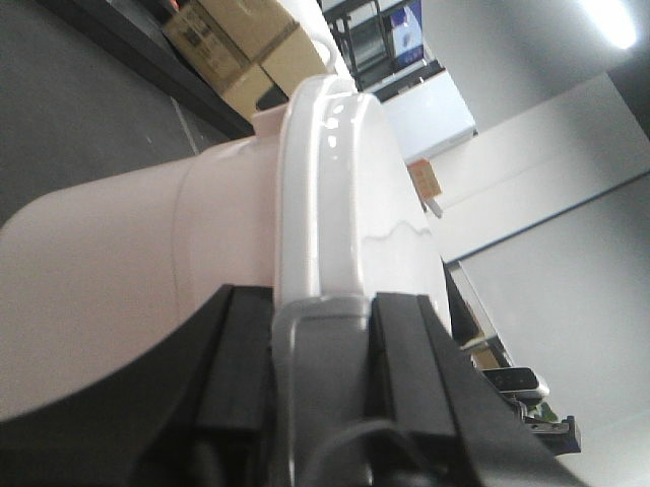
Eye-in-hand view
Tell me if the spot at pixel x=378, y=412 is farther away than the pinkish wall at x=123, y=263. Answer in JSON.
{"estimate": false}
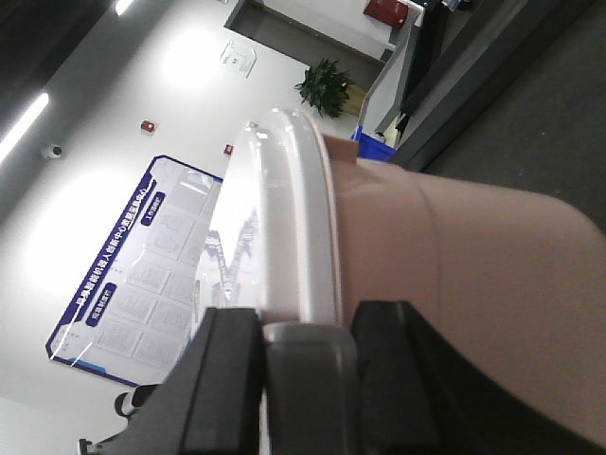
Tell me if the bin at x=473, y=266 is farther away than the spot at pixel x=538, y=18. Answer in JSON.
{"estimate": false}
